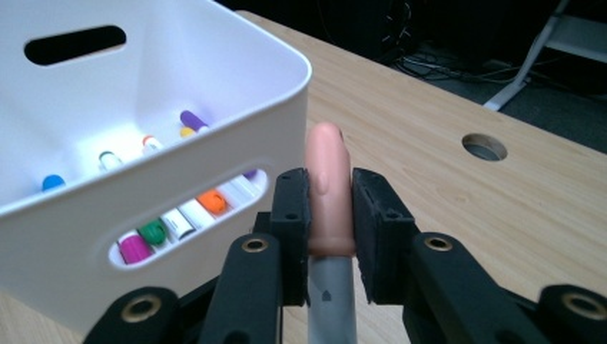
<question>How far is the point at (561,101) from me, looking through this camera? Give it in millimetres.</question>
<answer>1617</answer>
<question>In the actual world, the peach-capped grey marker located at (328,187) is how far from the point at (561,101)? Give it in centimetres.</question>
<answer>206.4</answer>
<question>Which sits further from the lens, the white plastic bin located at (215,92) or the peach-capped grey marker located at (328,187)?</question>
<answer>white plastic bin</answer>
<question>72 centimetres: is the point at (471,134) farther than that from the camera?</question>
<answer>no</answer>
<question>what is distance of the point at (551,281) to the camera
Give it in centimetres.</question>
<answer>24.0</answer>
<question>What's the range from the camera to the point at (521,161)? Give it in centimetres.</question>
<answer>33.6</answer>
